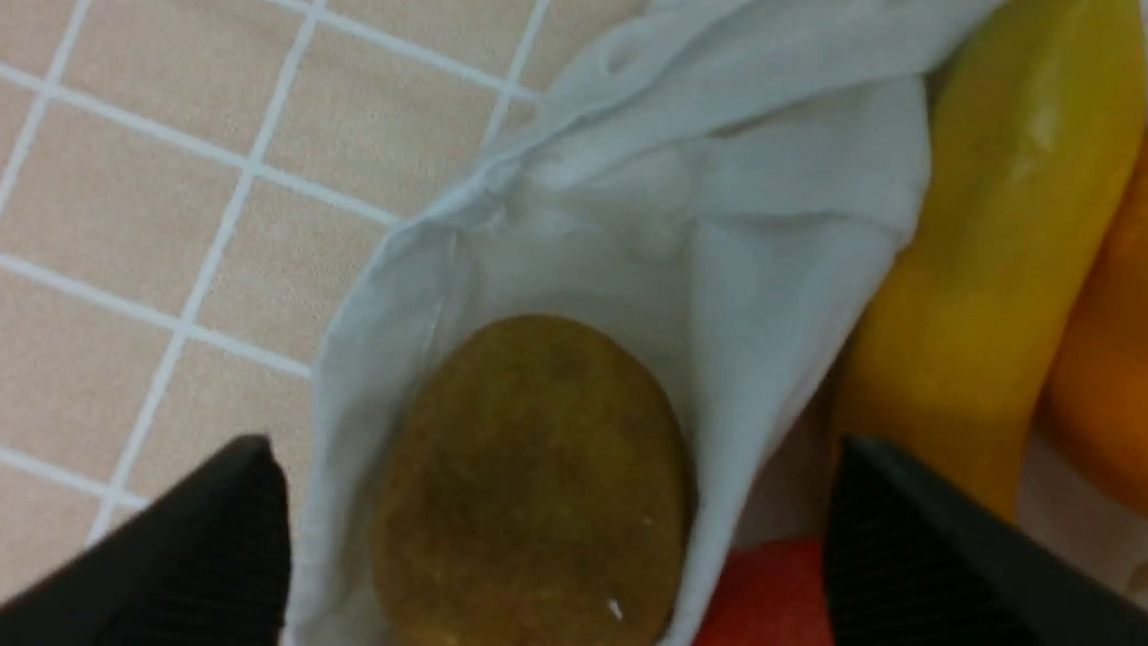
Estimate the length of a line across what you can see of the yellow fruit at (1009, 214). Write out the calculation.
True size ~ 2.9 cm
Edges: (928, 187), (1099, 244)
Apparent size = sqrt((1099 - 928)**2 + (244 - 187)**2) = 180 px
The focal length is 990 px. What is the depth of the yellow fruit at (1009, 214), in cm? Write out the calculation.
Distance from the camera = focal length * true size / apparent size = 990 * 2.9 / 180 = 15.9 cm
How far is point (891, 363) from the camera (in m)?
0.17
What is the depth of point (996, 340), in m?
0.17
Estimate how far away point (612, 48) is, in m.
0.22
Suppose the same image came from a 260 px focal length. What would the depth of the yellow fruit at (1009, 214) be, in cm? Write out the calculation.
Distance from the camera = focal length * true size / apparent size = 260 * 2.9 / 180 = 4.2 cm
